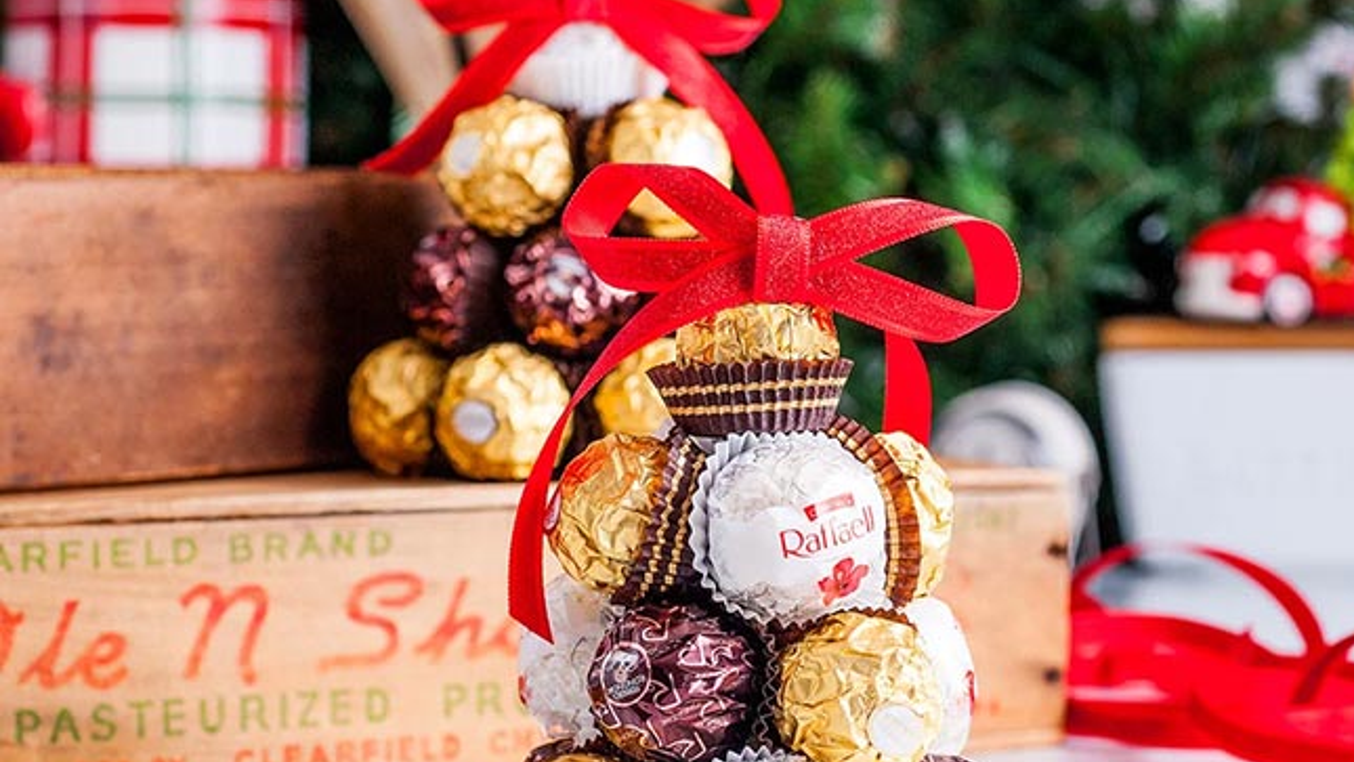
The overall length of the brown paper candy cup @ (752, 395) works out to 1.3 inches.
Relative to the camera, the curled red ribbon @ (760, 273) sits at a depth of 21.8 inches.
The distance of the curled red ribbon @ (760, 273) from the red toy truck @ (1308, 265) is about 19.3 inches.
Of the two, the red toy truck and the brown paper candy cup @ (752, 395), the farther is the red toy truck.
